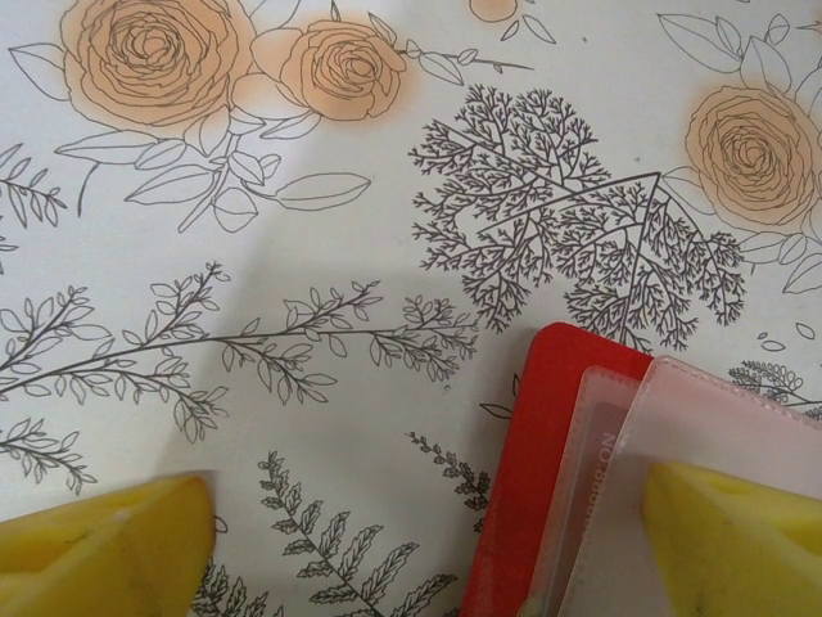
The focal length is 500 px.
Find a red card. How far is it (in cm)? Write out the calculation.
Position in the image: (563, 352)
Opposite edges: (466, 589), (599, 336)
Size in the image = √((599 - 466)² + (589 - 336)²) = 286 px
Physical size ≈ 5.7 cm
Distance from the camera = focal length · physical size / size in the image = 500 · 5.7 / 286 = 10.0 cm
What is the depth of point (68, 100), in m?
0.10
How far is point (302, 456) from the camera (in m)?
0.10
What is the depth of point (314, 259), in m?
0.11
